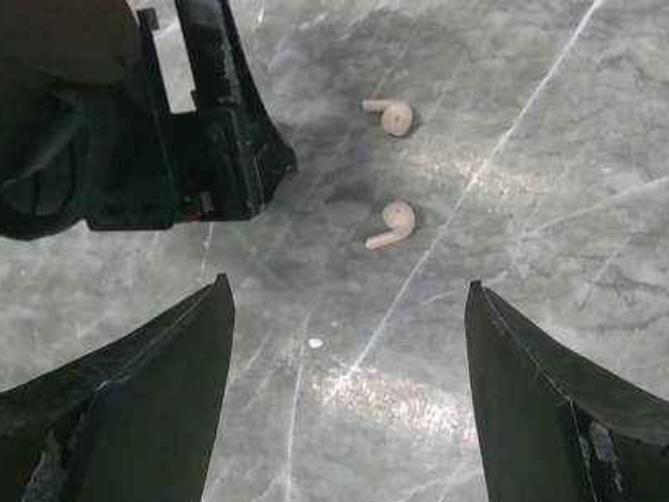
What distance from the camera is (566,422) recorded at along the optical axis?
0.073 metres

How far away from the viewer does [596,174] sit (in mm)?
292

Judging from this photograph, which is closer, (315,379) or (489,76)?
(489,76)

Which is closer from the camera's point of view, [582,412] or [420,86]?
[582,412]

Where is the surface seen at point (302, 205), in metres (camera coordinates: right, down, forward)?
(-0.017, -0.025, 0.361)

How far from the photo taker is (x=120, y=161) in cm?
27.4

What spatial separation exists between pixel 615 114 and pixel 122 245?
11.87 inches

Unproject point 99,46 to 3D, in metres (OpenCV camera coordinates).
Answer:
(-0.060, -0.052, 0.164)

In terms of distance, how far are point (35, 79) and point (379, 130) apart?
0.702ft

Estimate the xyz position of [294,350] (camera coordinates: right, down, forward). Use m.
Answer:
(-0.022, 0.054, 0.357)

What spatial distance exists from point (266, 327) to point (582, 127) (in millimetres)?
198

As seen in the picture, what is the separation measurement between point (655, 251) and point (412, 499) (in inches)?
6.53

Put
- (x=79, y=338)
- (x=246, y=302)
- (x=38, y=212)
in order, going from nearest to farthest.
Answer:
(x=38, y=212), (x=246, y=302), (x=79, y=338)

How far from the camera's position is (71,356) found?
43.2 cm

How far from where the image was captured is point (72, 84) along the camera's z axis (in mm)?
158

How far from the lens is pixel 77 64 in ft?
0.518

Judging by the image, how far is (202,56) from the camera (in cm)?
27.0

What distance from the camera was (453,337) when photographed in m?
0.317

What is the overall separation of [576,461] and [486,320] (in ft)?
0.175

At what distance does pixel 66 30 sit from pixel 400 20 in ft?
0.723

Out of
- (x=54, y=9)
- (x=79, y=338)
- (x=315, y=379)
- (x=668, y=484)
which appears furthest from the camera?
(x=79, y=338)

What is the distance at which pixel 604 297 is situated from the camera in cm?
28.7
